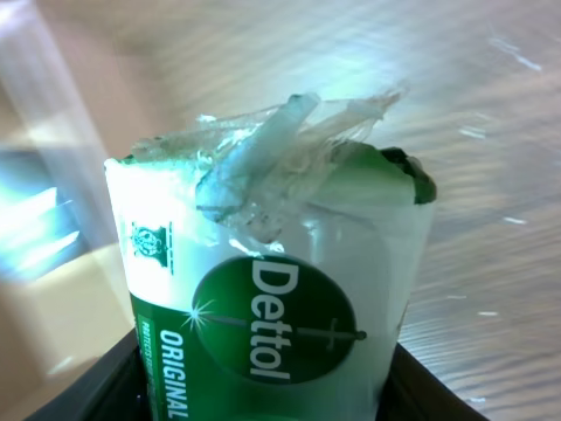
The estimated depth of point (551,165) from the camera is 22.7 cm.
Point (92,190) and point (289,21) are 18.6 cm apart.
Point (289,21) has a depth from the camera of 24.2 cm.
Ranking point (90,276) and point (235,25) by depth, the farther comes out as point (90,276).
